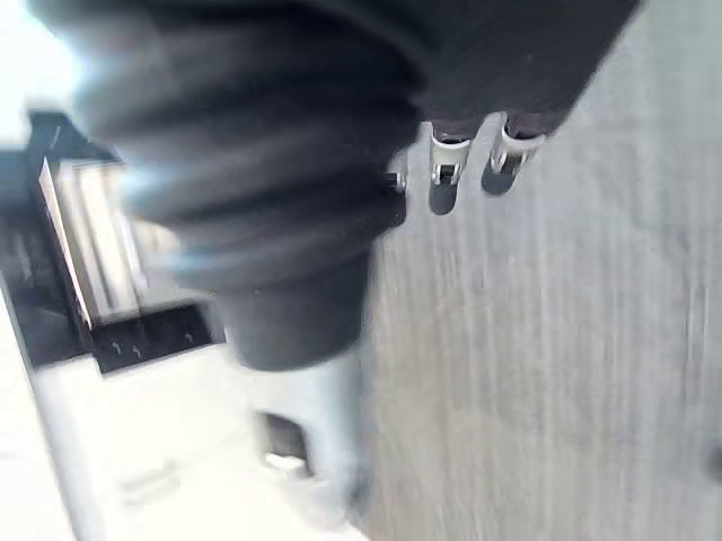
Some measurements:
Operator: The point at <537, 520> — depth? (Unit: inches) No need to be exact.
Robot: Somewhere near 27 inches.
Operator: which is nearer, the point at <65, 358> or the point at <222, 46>
Robot: The nearer one is the point at <222, 46>.
Operator: How far do you reckon the point at <65, 358> is from the point at <43, 215>? (Unit: inches) No need to be exact.
Robot: That's roughly 14 inches.
Operator: What is the distance between the camera and the point at <618, 206>? (Unit: inches) No need to be exact.
Robot: It's about 19 inches away.
Operator: Please tell me the depth of the point at <510, 329> as seen from the camera. (Unit: inches) No need to be exact.
Robot: About 25 inches.
Operator: Of the two, the point at <645, 287> and the point at <43, 215>, which one is farther back?
Robot: The point at <43, 215> is farther.
Operator: For the log: distance between the point at <222, 46> and the point at <645, 287>? (Unit: inches) No need to be exact.
Robot: That's roughly 24 inches.
